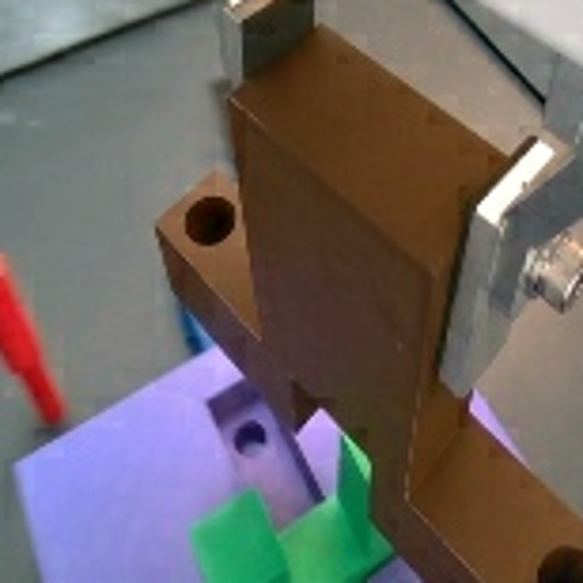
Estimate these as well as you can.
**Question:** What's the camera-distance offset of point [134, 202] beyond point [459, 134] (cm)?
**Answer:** 35.0 centimetres

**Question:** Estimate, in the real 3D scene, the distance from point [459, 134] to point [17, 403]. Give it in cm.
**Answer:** 34.7 centimetres

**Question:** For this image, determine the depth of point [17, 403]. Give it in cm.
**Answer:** 39.4 centimetres

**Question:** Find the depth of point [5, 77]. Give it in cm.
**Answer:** 57.7 centimetres

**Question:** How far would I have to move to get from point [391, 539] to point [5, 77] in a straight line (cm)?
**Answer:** 52.9 centimetres

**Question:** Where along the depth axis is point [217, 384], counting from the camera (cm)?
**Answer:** 32.9 centimetres

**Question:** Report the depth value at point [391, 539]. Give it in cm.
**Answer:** 19.2 centimetres

